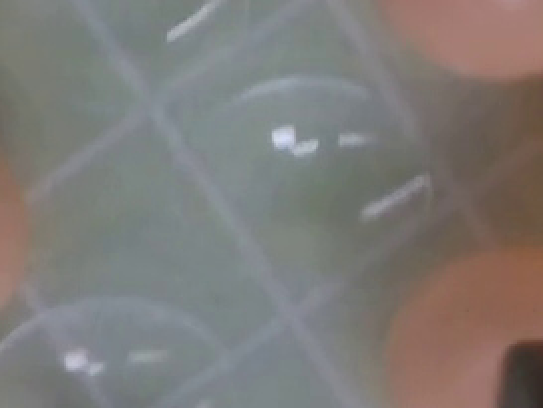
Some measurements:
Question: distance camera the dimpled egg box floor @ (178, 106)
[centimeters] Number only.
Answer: 23.7

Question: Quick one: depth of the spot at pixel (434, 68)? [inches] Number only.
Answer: 9.4

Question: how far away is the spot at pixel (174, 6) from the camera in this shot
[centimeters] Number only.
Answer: 23.6

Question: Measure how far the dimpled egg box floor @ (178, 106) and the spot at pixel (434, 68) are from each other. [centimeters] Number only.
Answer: 5.1

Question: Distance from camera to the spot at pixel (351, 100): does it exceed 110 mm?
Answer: Yep.

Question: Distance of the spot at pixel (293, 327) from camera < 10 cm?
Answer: Nope.

